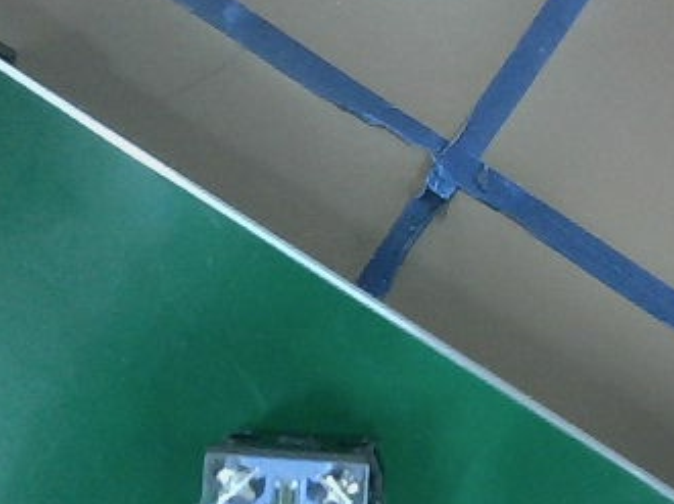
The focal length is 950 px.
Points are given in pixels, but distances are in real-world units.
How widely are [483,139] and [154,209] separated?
0.108 meters

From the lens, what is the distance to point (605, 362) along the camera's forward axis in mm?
276

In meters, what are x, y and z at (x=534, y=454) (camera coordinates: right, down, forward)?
(0.044, 0.045, 0.209)

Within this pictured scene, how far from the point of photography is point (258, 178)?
28.4 cm

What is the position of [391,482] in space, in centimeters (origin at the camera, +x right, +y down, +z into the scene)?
(1.2, 5.2, 21.1)

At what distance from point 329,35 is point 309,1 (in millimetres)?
12

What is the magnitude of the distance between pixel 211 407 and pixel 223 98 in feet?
0.352

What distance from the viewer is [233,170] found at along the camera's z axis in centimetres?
28.5

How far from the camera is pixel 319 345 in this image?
21.3 centimetres

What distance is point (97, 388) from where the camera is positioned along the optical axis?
215mm

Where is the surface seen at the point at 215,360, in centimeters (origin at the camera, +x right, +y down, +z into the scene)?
(-2.7, 2.4, 21.4)

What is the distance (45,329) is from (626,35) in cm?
18.1

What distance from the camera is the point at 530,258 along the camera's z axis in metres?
0.278

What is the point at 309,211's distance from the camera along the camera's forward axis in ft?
0.929

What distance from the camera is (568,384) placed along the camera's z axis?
0.277 metres

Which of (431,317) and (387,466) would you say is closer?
(387,466)

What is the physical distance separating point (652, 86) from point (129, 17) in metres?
0.155

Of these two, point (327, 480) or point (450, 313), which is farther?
point (450, 313)

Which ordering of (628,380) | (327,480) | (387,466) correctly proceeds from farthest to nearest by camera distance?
(628,380), (387,466), (327,480)

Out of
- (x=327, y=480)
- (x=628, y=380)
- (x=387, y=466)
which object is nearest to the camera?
(x=327, y=480)

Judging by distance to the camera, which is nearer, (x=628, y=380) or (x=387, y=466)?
(x=387, y=466)

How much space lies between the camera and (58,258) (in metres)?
0.216

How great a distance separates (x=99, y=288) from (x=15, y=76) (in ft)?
0.165
